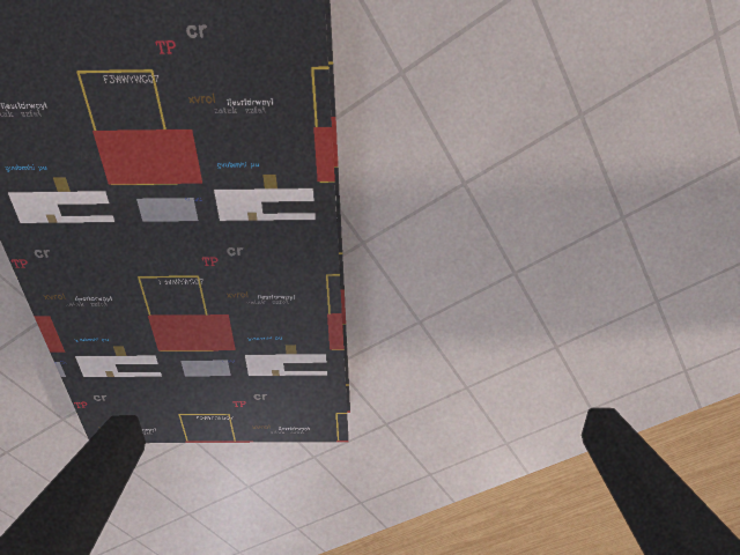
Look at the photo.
In this image, the depth of the book is roughly 15 centimetres.
To line up on the book, the camera view shows the gripper should go up.
To face the spot at pixel x=538, y=81 head-on, the hand should translate 6 centimetres to the right and 7 centimetres up.
To reach the book, the hand has to go left.
The gap between the jaw tips and the spot at pixel x=635, y=239 is about 13 centimetres.
Seen from the camera, the spot at pixel x=538, y=81 lies at a depth of 15 centimetres.
Looking down the gripper's axis, the fingertips are behind the spot at pixel x=363, y=266 by 9 centimetres.
